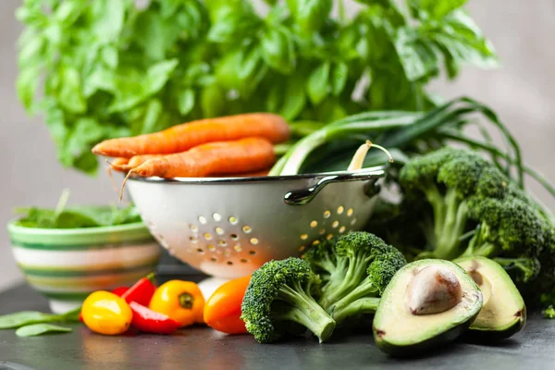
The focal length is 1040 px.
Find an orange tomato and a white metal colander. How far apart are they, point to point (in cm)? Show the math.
Orange tomato: at (227, 306), depth ≈ 83.3 cm
White metal colander: at (251, 215), depth ≈ 84.9 cm
Offset in the image plane ≈ 7.5 cm
Depth offset = 84.9 − 83.3 = 1.6 cm
Straight-line distance = √(offset in the image plane² + depth offset²) = √(7.5² + 1.6²) = 7.7 cm
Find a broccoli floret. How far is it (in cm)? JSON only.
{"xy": [480, 216], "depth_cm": 88.0}
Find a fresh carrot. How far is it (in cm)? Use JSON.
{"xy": [198, 135], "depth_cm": 94.8}
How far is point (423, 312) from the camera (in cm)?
74.0
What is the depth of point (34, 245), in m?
0.935
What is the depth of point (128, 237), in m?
0.952
